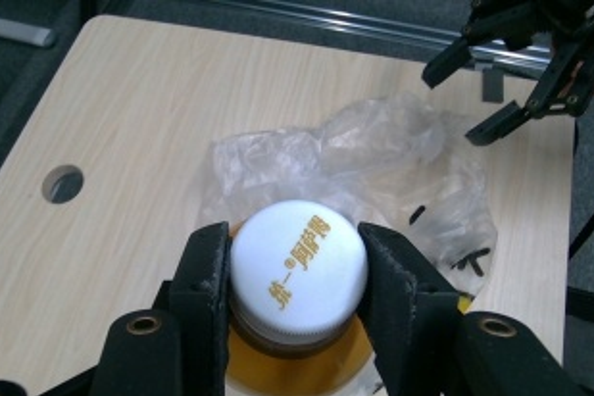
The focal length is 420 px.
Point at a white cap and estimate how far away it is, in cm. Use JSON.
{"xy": [298, 248], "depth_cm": 9.3}
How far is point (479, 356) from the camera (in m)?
0.06
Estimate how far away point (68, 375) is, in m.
0.39
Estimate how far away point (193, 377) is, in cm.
7.6
